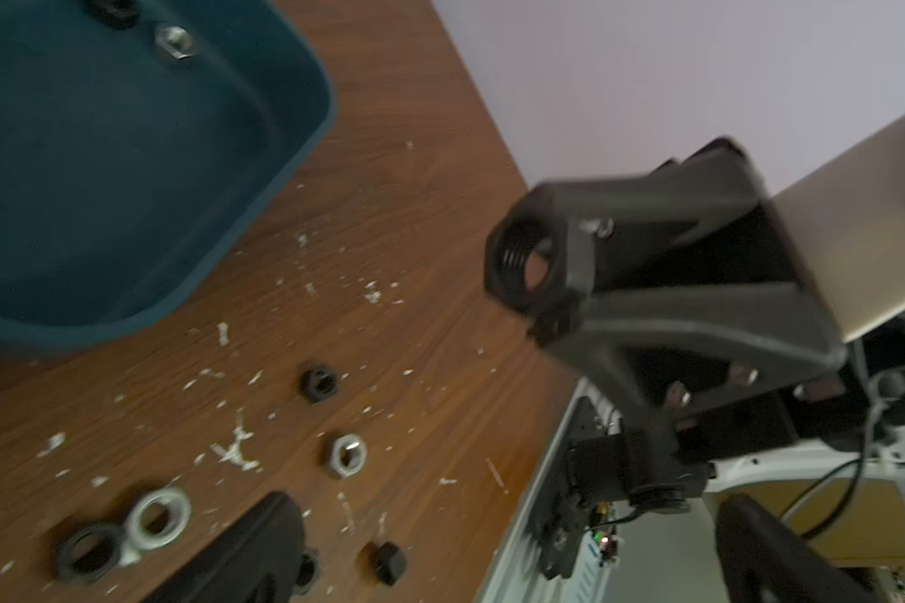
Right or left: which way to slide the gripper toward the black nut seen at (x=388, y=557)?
left

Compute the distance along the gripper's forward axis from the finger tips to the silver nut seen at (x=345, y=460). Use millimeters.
139 millimetres

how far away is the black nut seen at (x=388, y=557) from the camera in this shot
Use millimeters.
273 millimetres

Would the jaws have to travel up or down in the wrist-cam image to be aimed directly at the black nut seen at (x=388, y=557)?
down

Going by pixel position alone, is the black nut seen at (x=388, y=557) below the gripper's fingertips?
yes

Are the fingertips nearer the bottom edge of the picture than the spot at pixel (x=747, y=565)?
no

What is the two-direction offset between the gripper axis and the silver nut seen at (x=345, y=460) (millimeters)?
105 millimetres left / 155 millimetres down

